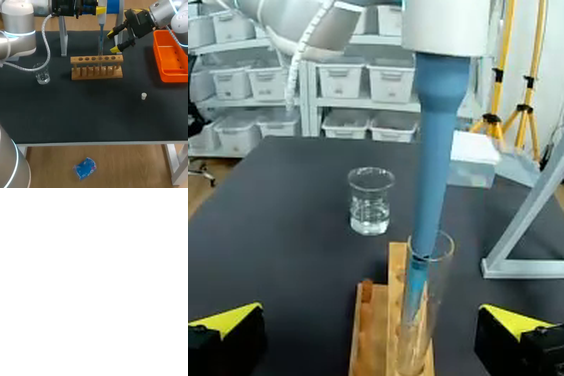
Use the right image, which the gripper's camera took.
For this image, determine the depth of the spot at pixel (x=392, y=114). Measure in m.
Looks like 2.147 meters.
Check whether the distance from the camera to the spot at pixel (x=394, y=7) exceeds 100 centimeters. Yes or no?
yes
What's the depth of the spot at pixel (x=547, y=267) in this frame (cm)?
Estimated at 36.6 centimeters.
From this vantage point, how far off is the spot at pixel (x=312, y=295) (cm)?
It's 33.9 centimeters away.
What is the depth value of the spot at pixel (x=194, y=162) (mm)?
I'd estimate 2219 millimeters.
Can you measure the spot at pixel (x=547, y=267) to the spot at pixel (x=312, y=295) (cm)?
Looks like 32.4 centimeters.
